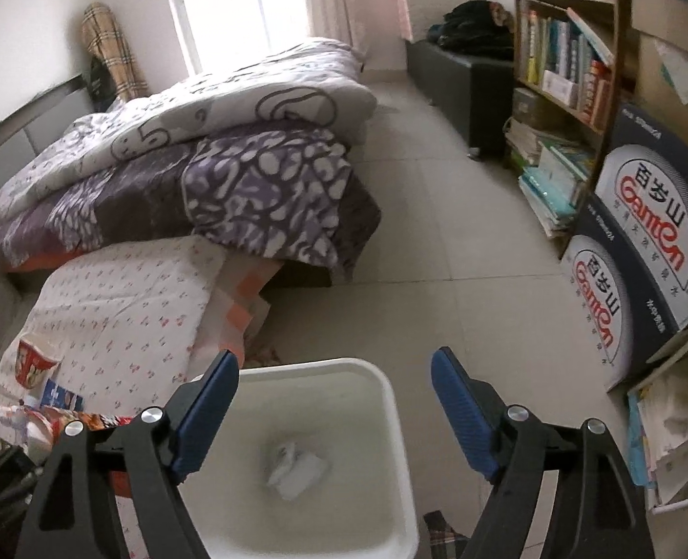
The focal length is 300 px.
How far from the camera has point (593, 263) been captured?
0.488 meters

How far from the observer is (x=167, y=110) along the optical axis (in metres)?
0.513

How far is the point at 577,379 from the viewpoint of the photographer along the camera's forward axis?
0.457m

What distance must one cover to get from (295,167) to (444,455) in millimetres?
533

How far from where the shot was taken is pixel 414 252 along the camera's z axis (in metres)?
0.742

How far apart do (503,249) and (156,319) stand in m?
0.774

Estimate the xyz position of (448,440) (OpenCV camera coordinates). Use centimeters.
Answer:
(18.3, 27.9, 44.8)

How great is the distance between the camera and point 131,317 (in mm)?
351

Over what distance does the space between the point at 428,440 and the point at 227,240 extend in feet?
1.620

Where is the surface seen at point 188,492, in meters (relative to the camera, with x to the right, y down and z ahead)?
(-0.158, 0.222, 0.223)

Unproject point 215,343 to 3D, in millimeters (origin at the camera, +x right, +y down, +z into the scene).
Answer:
(-170, 85, 368)

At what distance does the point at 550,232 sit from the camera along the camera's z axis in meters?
0.642

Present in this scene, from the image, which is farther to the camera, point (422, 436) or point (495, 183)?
point (495, 183)

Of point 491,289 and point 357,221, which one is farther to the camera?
point 491,289

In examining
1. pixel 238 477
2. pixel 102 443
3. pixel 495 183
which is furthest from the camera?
pixel 495 183

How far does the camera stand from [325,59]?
0.870 m

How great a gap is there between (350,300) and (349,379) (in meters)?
0.377

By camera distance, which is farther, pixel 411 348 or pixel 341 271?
pixel 411 348

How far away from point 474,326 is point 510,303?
116mm

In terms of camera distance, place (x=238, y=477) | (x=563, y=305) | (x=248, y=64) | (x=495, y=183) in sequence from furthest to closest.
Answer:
(x=248, y=64) → (x=495, y=183) → (x=563, y=305) → (x=238, y=477)

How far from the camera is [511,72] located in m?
0.695

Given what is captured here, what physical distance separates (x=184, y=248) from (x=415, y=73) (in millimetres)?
1945

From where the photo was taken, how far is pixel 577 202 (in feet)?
1.817
